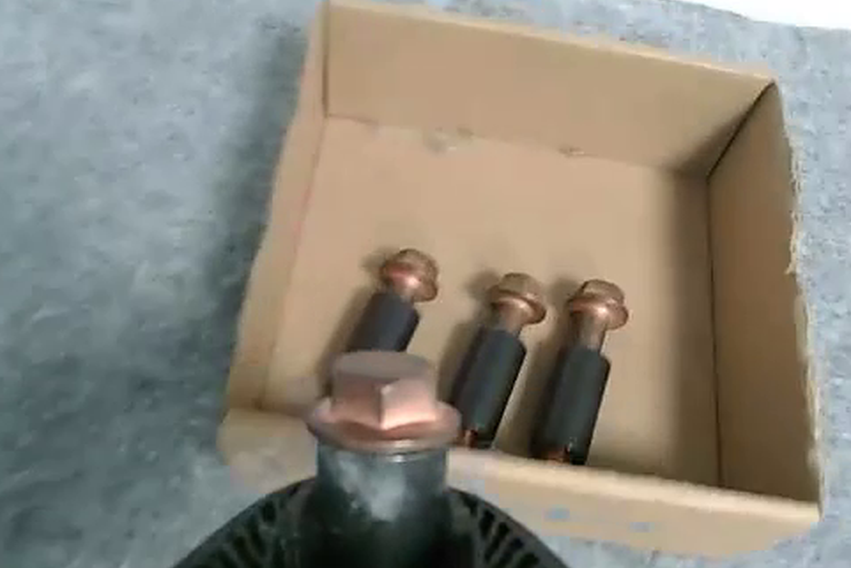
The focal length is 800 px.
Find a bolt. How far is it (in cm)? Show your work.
Pixel: (598, 312)
Endpoints: (575, 332), (619, 288)
Apparent size = √((619 - 575)² + (332 - 288)²) = 62 px
Physical size ≈ 2.0 cm
Distance from the camera = focal length · physical size / apparent size = 800 · 2.0 / 62 = 25.8 cm
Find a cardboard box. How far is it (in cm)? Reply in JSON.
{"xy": [496, 147], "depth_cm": 30.2}
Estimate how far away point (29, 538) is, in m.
0.22
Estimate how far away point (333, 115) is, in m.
0.30
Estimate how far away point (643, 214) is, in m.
0.29
